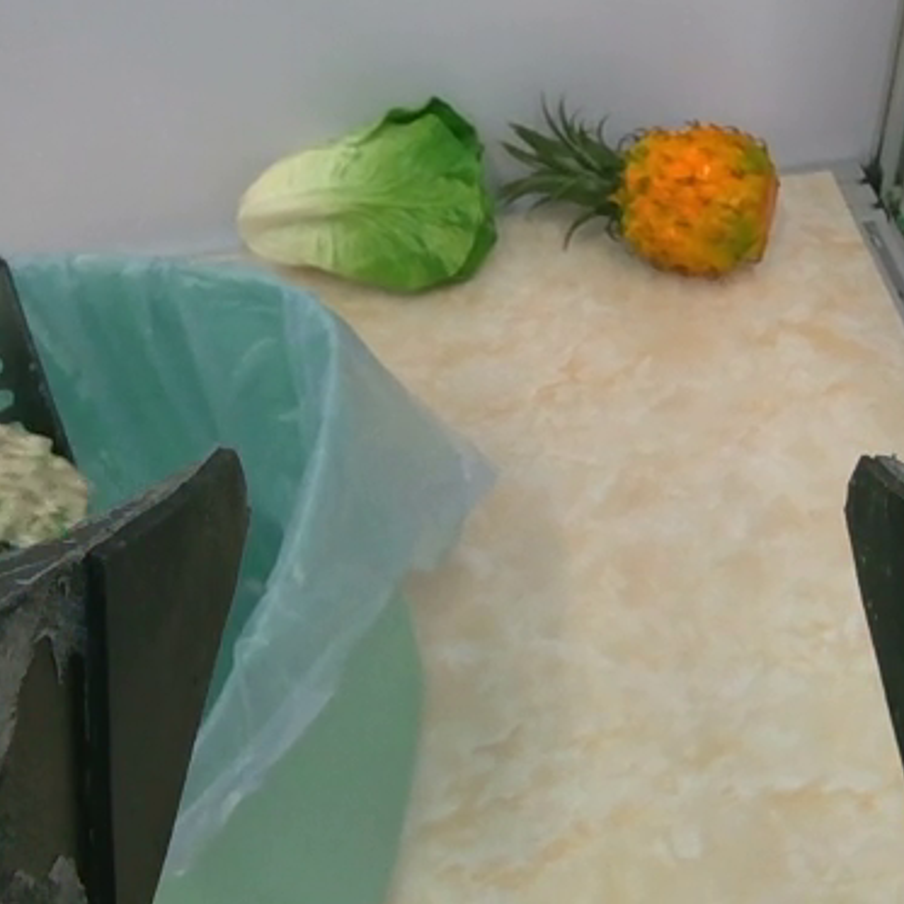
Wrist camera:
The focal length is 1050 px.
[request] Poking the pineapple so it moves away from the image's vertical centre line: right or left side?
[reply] left
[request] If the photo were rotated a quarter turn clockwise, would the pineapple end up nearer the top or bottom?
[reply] bottom
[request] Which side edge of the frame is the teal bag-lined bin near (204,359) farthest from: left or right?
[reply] right
